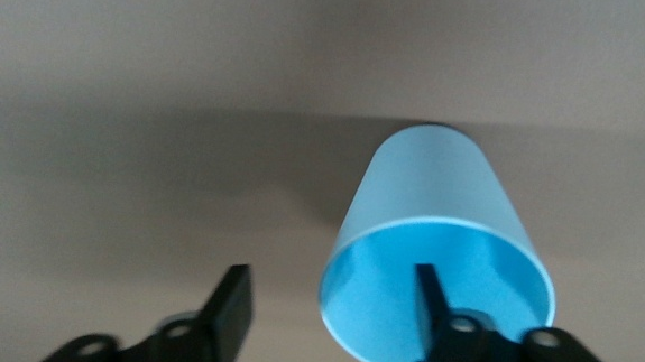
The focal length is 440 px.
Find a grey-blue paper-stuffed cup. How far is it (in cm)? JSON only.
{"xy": [430, 204], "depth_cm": 13.6}
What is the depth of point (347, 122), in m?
0.213
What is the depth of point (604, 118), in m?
0.196
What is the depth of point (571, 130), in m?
0.200
